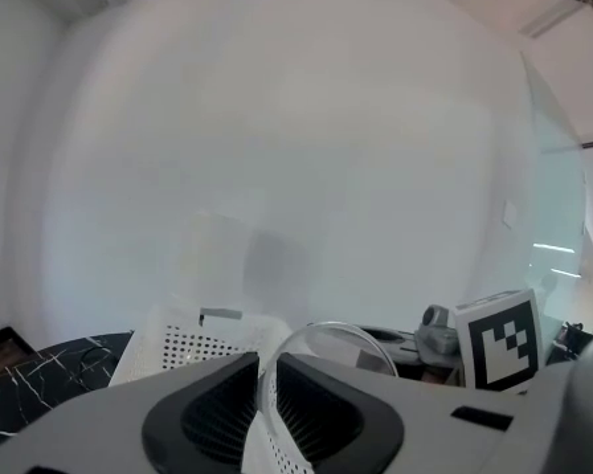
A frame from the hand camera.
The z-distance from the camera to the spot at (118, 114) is 18 inches.
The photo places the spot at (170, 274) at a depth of 20 inches.
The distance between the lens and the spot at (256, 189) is 21 inches.
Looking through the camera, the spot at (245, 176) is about 20 inches away.
